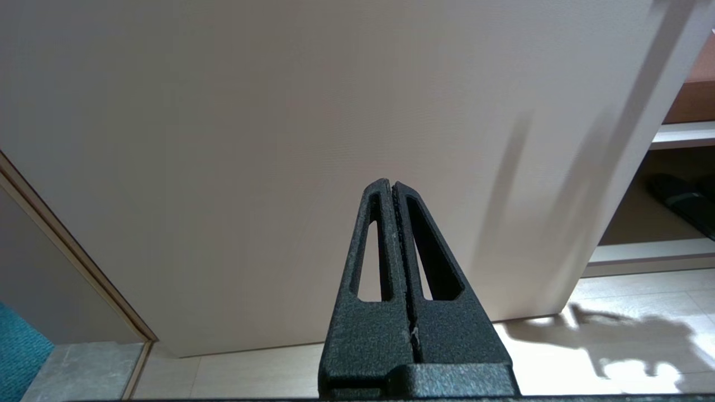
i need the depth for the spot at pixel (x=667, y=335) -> That's 0.819 meters.
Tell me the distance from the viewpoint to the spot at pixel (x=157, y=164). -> Around 0.507 meters.
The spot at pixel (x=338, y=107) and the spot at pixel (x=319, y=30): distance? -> roughly 0.096 meters
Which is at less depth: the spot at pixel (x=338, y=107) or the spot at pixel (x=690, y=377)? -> That would be the spot at pixel (x=338, y=107).
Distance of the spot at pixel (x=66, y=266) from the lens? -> 0.656 meters from the camera.
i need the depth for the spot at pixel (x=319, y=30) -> Looks like 0.416 meters.
